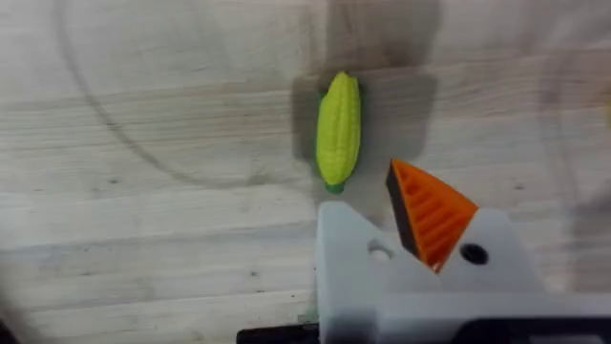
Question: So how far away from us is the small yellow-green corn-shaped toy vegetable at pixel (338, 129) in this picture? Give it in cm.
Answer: 25.2 centimetres

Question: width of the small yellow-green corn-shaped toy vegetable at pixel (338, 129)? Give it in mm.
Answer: 33 millimetres

